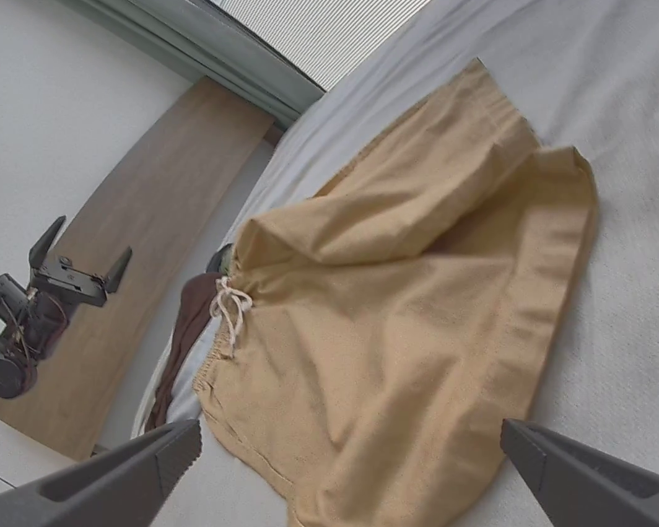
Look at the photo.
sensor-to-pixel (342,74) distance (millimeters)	1241
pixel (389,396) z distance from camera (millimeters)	156
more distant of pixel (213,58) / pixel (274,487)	pixel (213,58)
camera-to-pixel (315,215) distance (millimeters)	298
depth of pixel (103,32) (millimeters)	1114
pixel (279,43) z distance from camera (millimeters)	1200
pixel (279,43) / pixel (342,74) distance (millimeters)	305
